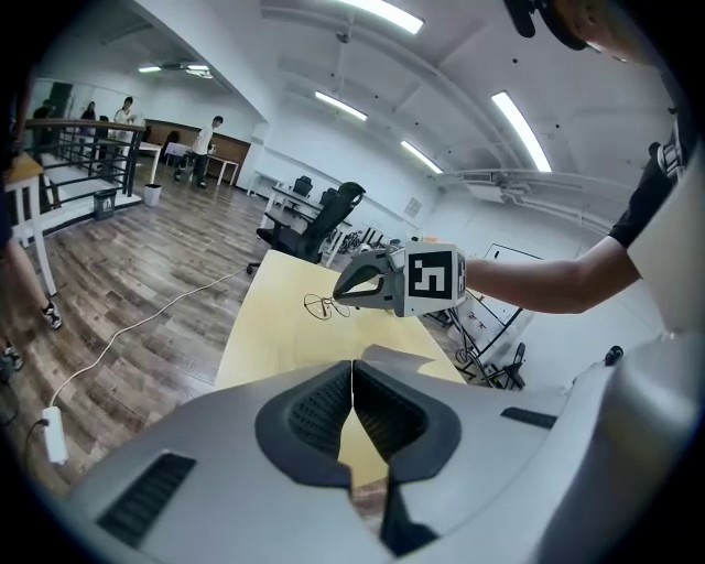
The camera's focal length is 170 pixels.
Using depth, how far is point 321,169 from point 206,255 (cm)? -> Just about 437.0 cm.
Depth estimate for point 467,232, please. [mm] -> Depth: 3901 mm.
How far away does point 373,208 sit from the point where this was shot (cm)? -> Roughly 521.0 cm from the viewpoint.
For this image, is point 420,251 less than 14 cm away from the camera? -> No
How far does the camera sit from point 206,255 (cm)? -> Somewhere near 138.9 cm.
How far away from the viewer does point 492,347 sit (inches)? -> Close to 89.3 in.
